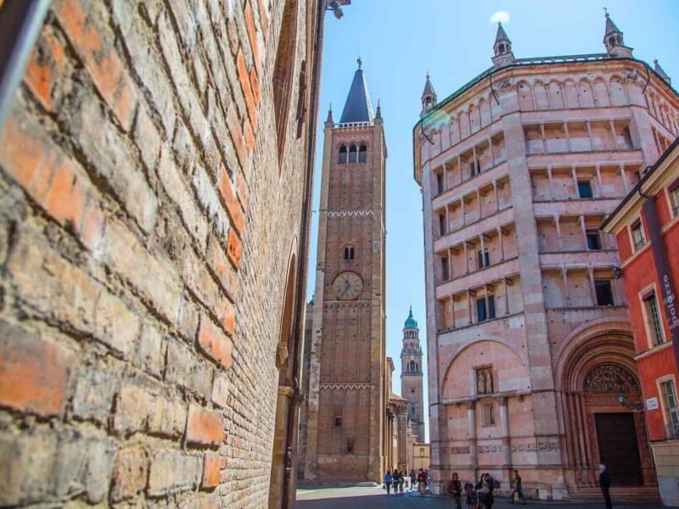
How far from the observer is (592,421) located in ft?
60.1

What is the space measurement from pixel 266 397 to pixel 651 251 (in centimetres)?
1223

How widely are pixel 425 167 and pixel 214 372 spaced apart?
26394 millimetres

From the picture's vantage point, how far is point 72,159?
3.17 ft

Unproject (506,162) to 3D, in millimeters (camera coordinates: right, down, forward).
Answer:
(7661, -4229, 22611)

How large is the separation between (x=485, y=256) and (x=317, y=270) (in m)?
23.6

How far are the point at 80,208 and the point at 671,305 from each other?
15290mm

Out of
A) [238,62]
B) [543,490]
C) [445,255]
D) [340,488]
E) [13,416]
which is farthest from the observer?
[340,488]

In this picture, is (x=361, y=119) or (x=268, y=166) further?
(x=361, y=119)

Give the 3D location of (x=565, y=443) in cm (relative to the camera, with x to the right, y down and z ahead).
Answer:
(807, 674, 1750)

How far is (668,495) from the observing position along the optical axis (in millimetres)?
12845

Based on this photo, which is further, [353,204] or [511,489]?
[353,204]

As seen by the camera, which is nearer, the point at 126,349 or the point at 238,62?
the point at 126,349

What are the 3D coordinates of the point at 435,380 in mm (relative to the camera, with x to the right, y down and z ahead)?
(4393, 5747, 22528)

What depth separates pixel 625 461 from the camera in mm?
17937

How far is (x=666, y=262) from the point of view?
43.9ft

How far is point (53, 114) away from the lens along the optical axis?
2.95 feet

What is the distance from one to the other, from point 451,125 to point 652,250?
1453 cm

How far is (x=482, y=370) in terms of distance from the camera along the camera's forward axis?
69.0 feet

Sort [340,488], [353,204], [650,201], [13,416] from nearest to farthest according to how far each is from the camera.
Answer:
[13,416] < [650,201] < [340,488] < [353,204]

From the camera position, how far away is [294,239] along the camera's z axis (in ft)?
35.1

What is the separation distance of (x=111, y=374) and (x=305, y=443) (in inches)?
1665

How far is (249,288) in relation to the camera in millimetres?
5137
